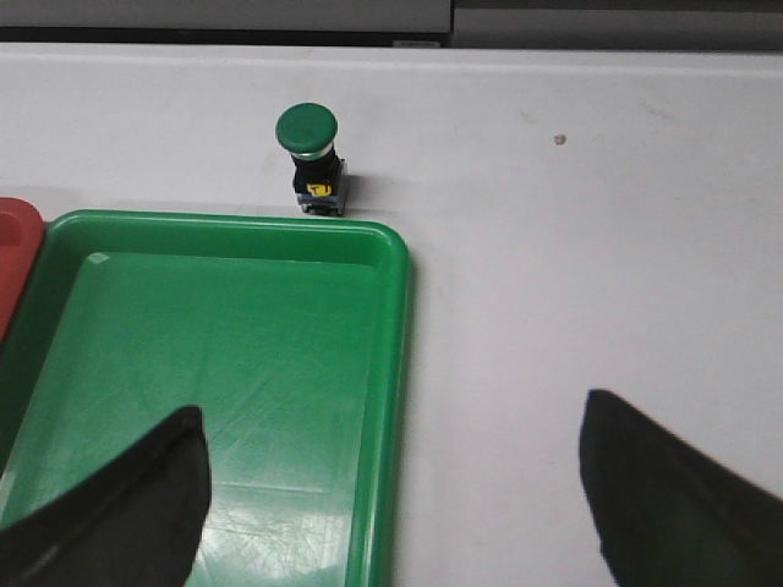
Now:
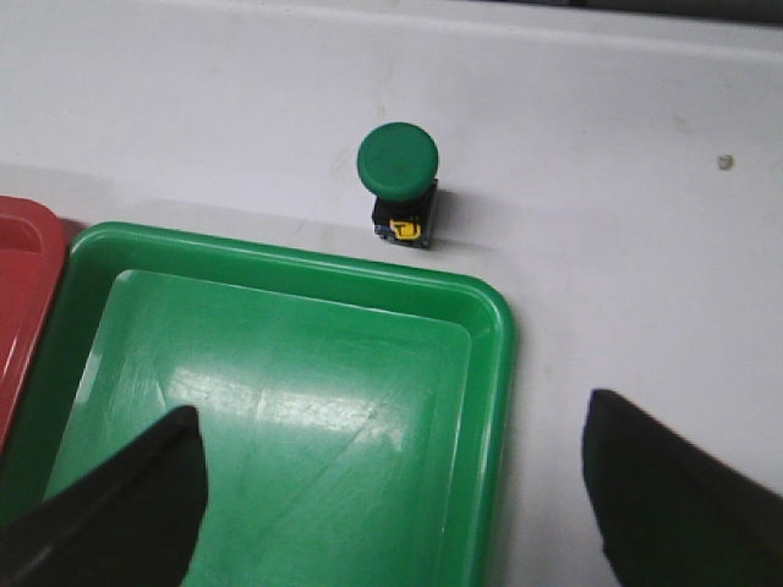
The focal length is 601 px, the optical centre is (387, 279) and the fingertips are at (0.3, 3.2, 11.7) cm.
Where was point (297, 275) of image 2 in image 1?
[236, 238]
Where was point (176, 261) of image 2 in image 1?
[135, 238]
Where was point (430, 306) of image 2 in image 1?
[344, 252]
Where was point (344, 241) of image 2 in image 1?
[274, 212]
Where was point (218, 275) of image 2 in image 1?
[170, 248]
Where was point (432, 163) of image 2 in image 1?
[332, 125]
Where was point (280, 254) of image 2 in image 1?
[221, 220]
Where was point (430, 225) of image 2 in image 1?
[342, 197]
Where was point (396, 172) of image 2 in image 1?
[305, 133]
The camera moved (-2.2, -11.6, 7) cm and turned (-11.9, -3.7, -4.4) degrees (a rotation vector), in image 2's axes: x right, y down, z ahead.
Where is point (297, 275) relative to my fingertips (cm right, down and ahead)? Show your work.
Match in image 1: (236, 238)
Lens distortion: small
Corrected for the turn = (236, 238) rotated by (11.9, 3.7, 4.4) degrees = (280, 100)
Shift in y = 100 − 275 = -175 px
Pixels from centre = 100 − 279 = -179 px
Depth = (focal length × move down − pixels from centre × move ahead) ÷ shift = (601 × (-11.6) − (-179) × 7) ÷ (-175) = (-6971.6 − (-1253)) ÷ (-175) = -5718.6 ÷ (-175) = 32.7 cm
Right of the camera = (x − centre x) × depth ÷ focal length = (297 − 387) × 32.7 ÷ 601 = -4.9 cm
Down from the camera = (y − centre y) × depth ÷ focal length = (275 − 279) × 32.7 ÷ 601 = -0.2 cm
From the fingertips = (right, down, depth) − fingertips = (-4.9, -0.2, 32.7) − (0.3, 3.2, 11.7) = (-5.2, -3.4, 21.0) cm
Would closing now pinch that exact spot? no
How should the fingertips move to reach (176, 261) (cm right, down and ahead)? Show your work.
Match in image 1: (135, 238)
Lens distortion: small
Corrected for the turn = (135, 238) rotated by (11.9, 3.7, 4.4) degrees = (179, 93)
Shift in y = 93 − 261 = -168 px
Pixels from centre = 93 − 279 = -186 px
Depth = (focal length × move down − pixels from centre × move ahead) ÷ shift = (601 × (-11.6) − (-186) × 7) ÷ (-168) = (-6971.6 − (-1302)) ÷ (-168) = -5669.6 ÷ (-168) = 33.7 cm
Right of the camera = (x − centre x) × depth ÷ focal length = (176 − 387) × 33.7 ÷ 601 = -11.8 cm
Down from the camera = (y − centre y) × depth ÷ focal length = (261 − 279) × 33.7 ÷ 601 = -1.0 cm
From the fingertips = (right, down, depth) − fingertips = (-11.8, -1.0, 33.7) − (0.3, 3.2, 11.7) = (-12.1, -4.2, 22.0) cm
Would closing now pinch that exact spot? no
